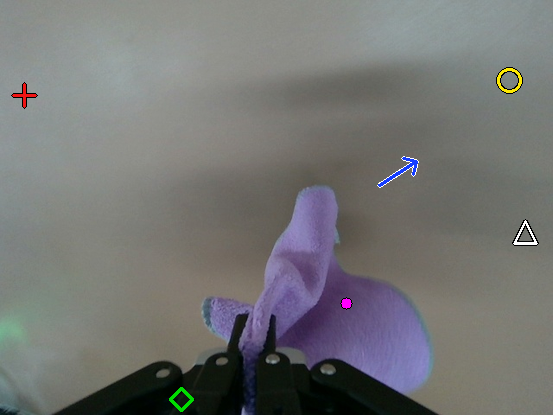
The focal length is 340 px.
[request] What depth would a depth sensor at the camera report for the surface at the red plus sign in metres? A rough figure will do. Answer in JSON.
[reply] {"result_m": 0.48}
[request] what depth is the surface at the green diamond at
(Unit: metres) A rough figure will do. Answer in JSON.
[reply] {"result_m": 0.09}
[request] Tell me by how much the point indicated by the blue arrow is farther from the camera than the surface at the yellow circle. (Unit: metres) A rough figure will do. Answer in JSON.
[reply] {"result_m": 0.05}
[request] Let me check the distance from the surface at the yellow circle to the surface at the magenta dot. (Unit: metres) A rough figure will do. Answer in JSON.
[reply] {"result_m": 0.26}
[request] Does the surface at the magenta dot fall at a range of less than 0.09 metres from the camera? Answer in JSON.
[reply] {"result": false}
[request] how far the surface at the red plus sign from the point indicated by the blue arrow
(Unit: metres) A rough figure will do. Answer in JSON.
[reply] {"result_m": 0.54}
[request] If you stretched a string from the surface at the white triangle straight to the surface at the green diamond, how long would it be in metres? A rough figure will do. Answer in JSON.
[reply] {"result_m": 0.37}
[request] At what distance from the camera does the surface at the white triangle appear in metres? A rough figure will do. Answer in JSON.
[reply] {"result_m": 0.33}
